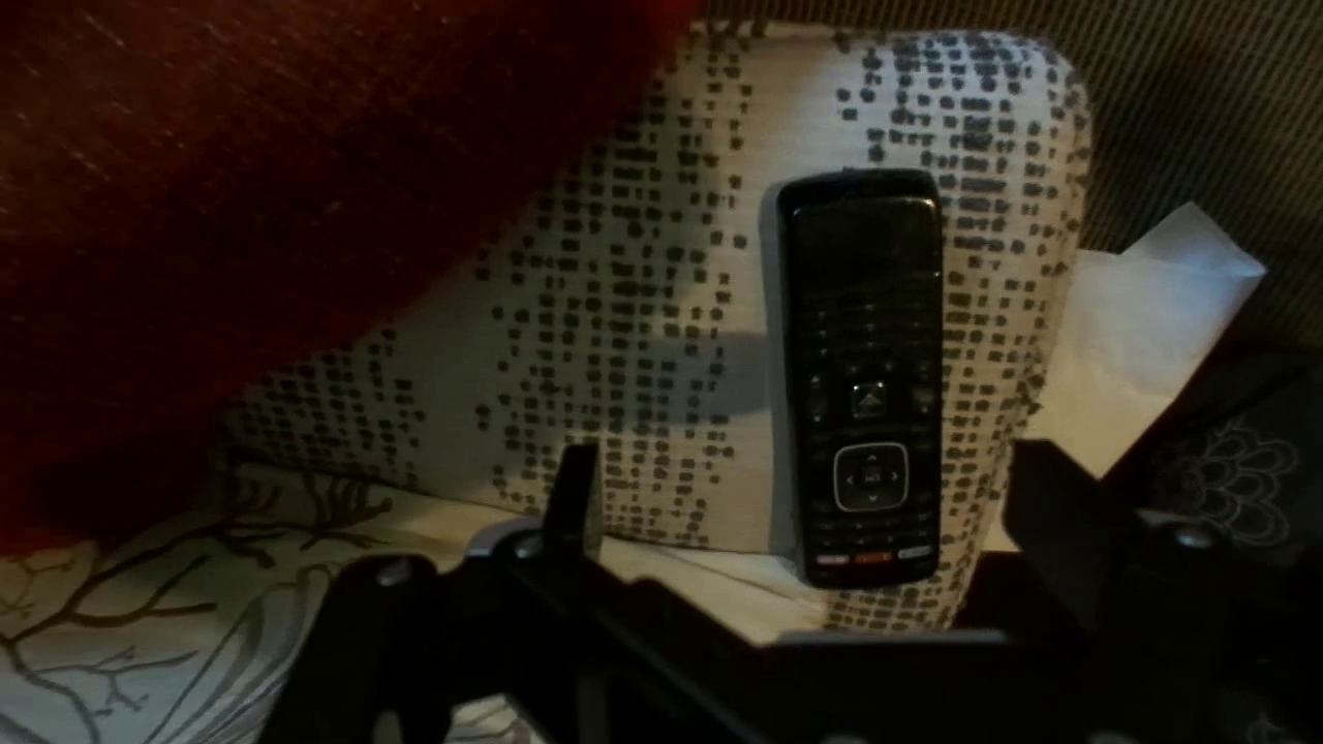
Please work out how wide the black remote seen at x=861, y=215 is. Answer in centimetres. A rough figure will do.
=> Roughly 5 cm
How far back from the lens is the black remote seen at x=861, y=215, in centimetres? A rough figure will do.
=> Roughly 25 cm
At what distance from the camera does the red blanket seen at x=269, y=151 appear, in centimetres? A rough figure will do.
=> Roughly 20 cm
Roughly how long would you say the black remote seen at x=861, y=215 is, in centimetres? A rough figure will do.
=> Roughly 15 cm
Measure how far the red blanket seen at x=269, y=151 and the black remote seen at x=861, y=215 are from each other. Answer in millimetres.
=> Roughly 174 mm
